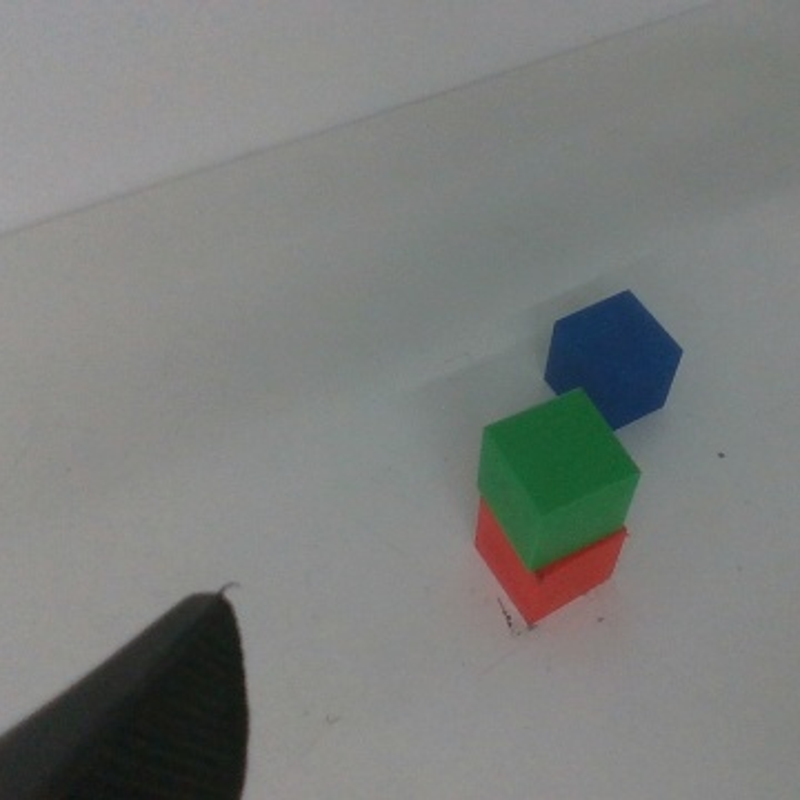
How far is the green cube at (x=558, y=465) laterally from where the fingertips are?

1.4 cm right.

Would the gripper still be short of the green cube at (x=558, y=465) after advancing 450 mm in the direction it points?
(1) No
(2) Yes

1

